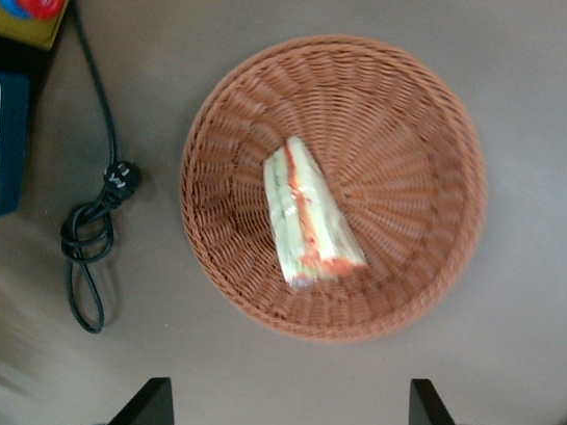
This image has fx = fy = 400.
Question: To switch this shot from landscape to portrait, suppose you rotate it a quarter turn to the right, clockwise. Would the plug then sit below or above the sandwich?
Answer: above

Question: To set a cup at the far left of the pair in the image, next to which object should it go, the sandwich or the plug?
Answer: the plug

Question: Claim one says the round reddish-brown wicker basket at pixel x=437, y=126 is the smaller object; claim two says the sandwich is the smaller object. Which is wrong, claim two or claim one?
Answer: claim one

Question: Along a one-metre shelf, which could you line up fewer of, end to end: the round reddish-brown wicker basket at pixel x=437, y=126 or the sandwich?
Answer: the round reddish-brown wicker basket

